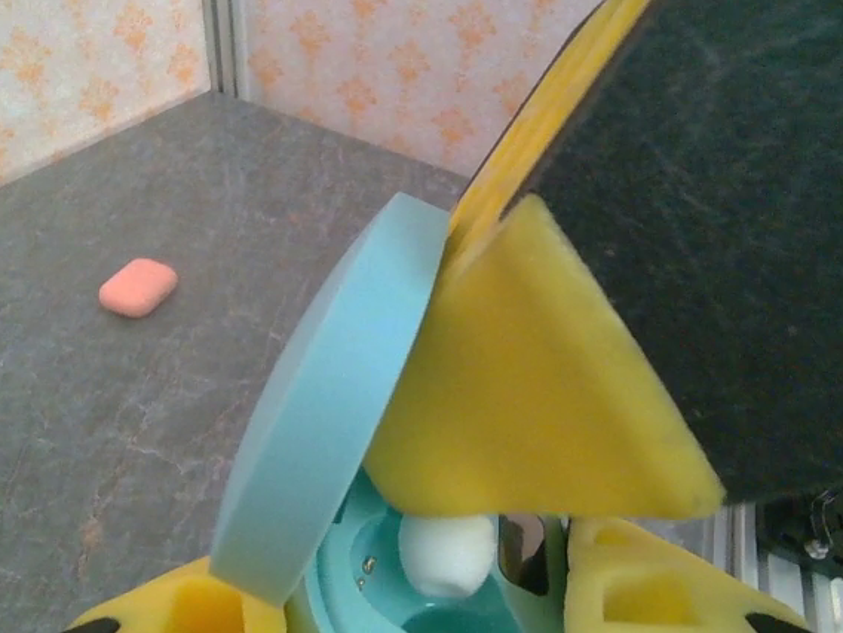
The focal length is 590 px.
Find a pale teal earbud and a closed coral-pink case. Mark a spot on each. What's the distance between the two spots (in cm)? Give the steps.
Pale teal earbud: pixel (450, 553), depth ≈ 7.0 cm
Closed coral-pink case: pixel (138, 287), depth ≈ 47.5 cm
Difference in the image plane ≈ 24.4 cm
Depth difference = 47.5 - 7.0 = 40.5 cm
Straight-line distance = √(difference in the image plane² + depth difference²) = √(24.4² + 40.5²) = 47.3 cm
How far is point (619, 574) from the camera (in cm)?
6.9
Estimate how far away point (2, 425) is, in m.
0.387
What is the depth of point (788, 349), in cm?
4.9
